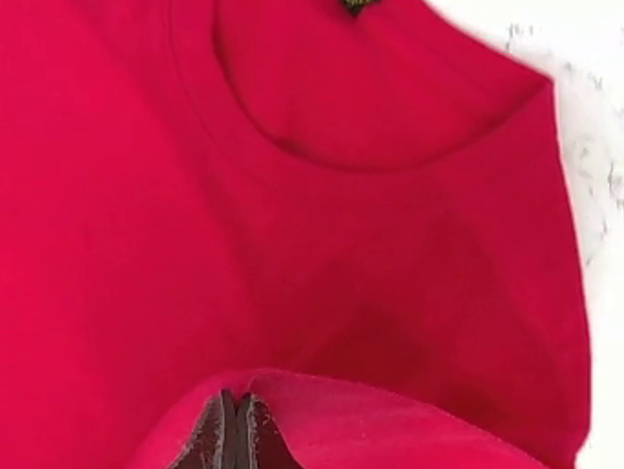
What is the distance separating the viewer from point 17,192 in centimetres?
31.2

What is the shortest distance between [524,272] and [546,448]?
0.210ft

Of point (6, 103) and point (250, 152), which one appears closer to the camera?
point (250, 152)

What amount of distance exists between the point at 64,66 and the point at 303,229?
129 millimetres

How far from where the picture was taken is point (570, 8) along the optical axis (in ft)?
0.91

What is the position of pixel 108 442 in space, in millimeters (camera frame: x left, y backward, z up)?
(89, -298, -91)

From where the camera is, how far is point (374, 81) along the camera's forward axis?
0.925 feet

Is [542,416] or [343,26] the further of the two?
[343,26]

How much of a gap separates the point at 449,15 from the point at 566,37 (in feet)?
0.14

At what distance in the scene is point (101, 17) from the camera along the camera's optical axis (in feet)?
1.01

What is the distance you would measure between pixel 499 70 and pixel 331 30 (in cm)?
6.5

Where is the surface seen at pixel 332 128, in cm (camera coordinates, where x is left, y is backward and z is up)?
(-0.8, -28.4, 4.0)

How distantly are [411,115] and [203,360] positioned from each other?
126mm

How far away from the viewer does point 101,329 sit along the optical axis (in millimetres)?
300

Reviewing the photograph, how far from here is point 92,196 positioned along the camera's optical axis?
0.30m

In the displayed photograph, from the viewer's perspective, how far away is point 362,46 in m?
0.28

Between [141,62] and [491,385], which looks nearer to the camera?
[491,385]

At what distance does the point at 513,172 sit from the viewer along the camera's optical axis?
0.27 meters

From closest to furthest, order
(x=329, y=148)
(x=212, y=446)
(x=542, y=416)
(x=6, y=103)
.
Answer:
(x=212, y=446)
(x=542, y=416)
(x=329, y=148)
(x=6, y=103)

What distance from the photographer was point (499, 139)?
265 mm

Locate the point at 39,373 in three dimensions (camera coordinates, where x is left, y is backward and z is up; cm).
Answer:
(12.2, -30.5, -6.2)

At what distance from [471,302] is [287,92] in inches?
4.26

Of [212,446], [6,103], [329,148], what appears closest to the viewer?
[212,446]
